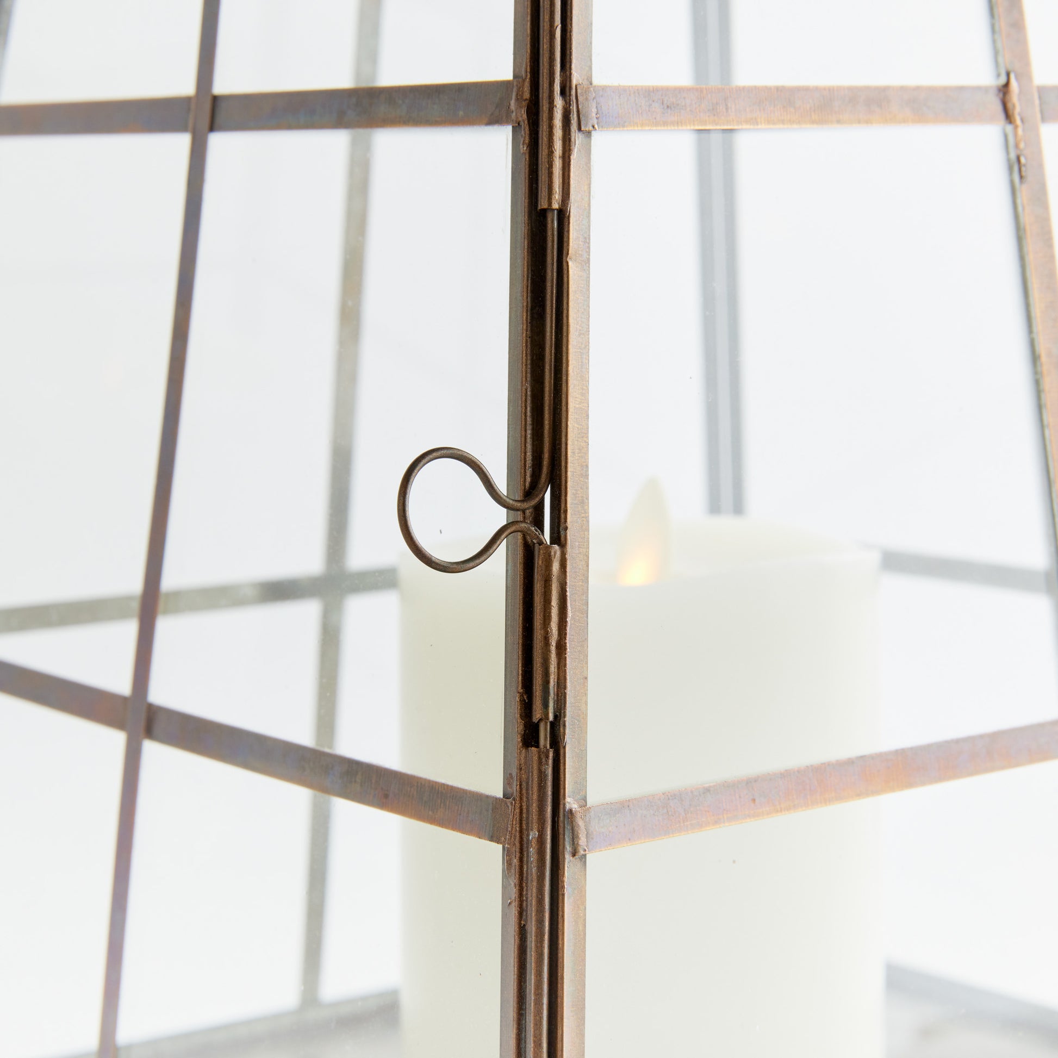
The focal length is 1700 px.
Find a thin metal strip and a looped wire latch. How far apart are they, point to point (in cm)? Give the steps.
Thin metal strip: at (780, 106), depth ≈ 27.8 cm
Looped wire latch: at (479, 467), depth ≈ 26.3 cm
Gap across the image ≈ 7.7 cm
Depth gap = 27.8 − 26.3 = 1.5 cm
Straight-line distance = √(gap across the image² + depth gap²) = √(7.7² + 1.5²) = 7.8 cm
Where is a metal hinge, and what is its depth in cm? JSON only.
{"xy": [545, 639], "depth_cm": 26.8}
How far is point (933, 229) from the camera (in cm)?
29.1
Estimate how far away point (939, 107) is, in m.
0.290
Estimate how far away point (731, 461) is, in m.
0.279
